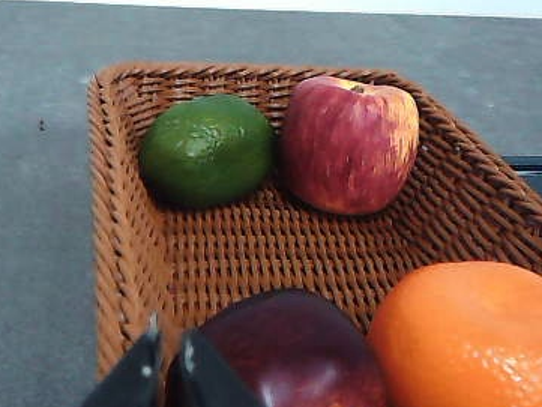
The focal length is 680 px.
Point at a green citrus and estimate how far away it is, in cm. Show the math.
Location: (206, 150)
Opposite edges: (142, 167), (273, 135)
Apparent span = sqrt((273 - 142)^2 + (167 - 135)^2) = 135 px
Physical span: about 7.2 cm
Distance from the camera = focal length * physical span / apparent span = 680 * 7.2 / 135 = 36.3 cm
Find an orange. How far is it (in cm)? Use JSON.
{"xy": [491, 364], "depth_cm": 21.0}
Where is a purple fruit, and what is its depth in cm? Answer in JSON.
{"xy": [296, 376], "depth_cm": 19.8}
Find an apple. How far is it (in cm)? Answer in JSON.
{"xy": [350, 144], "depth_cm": 33.6}
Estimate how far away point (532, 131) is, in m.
0.521
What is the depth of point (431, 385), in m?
0.217
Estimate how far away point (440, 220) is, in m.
0.344
